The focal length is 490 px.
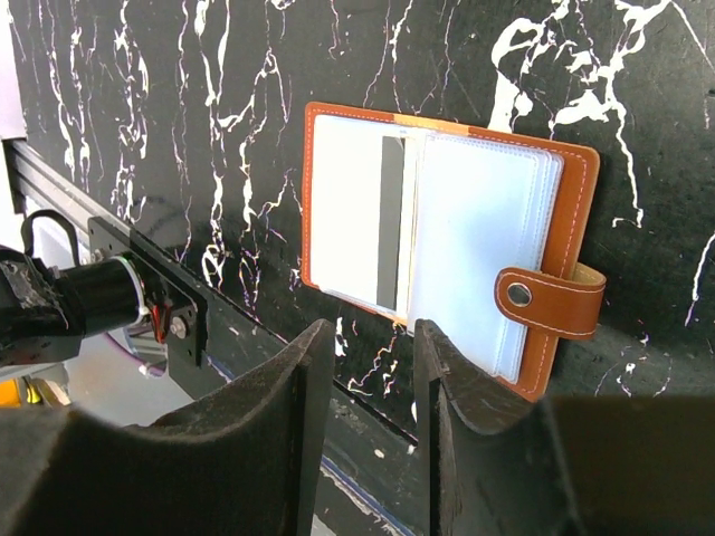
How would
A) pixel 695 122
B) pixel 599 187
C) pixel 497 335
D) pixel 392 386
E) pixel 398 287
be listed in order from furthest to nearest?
pixel 392 386
pixel 398 287
pixel 497 335
pixel 599 187
pixel 695 122

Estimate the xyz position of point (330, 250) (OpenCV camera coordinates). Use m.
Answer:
(-0.014, -0.009, 0.265)

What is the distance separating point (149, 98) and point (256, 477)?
373mm

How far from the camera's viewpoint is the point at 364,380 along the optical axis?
28.8cm

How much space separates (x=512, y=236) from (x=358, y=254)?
91mm

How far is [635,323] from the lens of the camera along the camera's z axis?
17.6 cm

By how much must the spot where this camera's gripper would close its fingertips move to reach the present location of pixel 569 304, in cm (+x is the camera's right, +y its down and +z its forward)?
(6.9, -0.7, 1.2)

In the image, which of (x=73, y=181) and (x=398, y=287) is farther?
(x=73, y=181)

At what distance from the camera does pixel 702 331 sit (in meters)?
0.161

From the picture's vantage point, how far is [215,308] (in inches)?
15.61

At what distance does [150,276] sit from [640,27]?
16.00 inches

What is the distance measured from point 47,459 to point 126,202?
1.502 ft

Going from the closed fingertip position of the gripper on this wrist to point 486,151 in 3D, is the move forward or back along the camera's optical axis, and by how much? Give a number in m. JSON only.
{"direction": "forward", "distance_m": 0.036}

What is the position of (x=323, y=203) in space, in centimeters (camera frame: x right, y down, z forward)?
(-1.8, -3.4, 25.9)

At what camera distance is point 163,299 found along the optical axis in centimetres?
43.5

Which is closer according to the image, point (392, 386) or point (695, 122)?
point (695, 122)

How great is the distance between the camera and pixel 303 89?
26.6cm

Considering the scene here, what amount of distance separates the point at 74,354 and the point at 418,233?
33.2cm

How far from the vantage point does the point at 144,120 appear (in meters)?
0.391

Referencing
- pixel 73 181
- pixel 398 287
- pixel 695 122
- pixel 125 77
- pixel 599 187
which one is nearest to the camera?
pixel 695 122

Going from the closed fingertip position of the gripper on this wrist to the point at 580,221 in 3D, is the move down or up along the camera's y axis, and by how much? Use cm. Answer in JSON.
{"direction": "up", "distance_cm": 3.6}

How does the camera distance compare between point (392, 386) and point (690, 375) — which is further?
point (392, 386)

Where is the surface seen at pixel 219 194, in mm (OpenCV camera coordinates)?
(-95, -51, 345)

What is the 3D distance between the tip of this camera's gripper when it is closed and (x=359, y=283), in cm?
10.8

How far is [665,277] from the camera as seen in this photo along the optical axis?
0.165 metres

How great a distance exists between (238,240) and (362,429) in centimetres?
15.3

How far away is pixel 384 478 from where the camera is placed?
0.992ft
